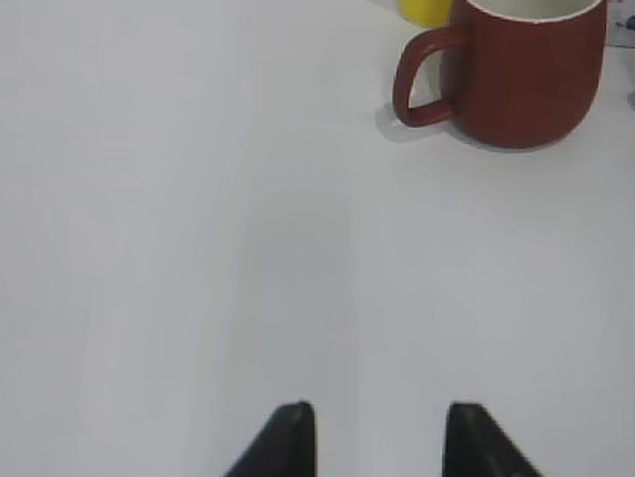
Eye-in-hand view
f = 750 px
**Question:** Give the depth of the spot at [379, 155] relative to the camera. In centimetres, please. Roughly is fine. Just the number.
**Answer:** 43

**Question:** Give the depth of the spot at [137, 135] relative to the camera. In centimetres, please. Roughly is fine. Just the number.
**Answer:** 46

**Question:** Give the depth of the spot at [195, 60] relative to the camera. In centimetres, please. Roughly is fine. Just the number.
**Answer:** 51

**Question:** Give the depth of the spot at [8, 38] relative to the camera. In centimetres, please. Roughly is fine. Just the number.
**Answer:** 54

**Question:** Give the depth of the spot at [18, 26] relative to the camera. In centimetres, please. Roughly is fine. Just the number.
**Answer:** 55

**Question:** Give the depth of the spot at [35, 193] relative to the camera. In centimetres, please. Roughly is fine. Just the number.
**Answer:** 43

